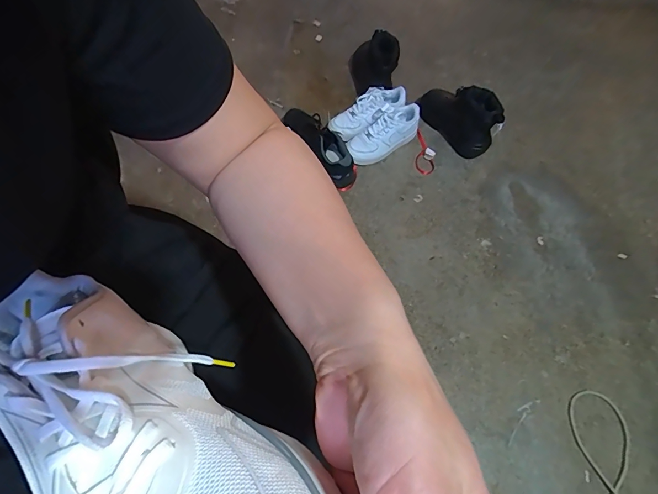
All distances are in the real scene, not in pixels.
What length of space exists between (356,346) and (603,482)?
992 mm

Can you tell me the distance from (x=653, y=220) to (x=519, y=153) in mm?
437

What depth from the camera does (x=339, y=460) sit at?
7.57 inches

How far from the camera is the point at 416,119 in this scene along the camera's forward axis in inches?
46.28

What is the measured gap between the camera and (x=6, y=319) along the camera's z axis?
24.3 cm

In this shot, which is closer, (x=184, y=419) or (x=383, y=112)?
(x=184, y=419)

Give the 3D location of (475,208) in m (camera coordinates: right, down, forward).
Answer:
(0.439, -0.115, 1.149)

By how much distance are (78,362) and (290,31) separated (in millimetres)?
1563

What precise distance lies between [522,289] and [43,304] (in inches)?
42.16

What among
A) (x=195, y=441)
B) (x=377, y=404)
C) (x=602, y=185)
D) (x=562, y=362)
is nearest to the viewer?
(x=377, y=404)

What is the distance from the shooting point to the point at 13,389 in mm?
186

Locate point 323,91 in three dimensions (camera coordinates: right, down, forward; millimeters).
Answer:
(-20, -538, 1322)

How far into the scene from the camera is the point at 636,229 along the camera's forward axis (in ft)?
3.789

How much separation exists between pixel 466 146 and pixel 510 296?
0.486 m

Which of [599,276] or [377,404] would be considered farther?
[599,276]

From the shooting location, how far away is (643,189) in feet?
4.082

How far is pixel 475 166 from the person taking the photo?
3.996 ft

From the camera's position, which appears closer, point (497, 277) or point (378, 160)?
point (497, 277)

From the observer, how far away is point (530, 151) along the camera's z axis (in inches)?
49.96

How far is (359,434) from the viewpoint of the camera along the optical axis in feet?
0.493

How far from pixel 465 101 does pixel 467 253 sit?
46.9 cm

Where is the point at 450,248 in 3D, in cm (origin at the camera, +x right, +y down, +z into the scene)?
(34.6, 0.5, 108.6)

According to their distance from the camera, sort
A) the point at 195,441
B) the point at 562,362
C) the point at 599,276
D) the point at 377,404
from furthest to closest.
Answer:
the point at 599,276
the point at 562,362
the point at 195,441
the point at 377,404
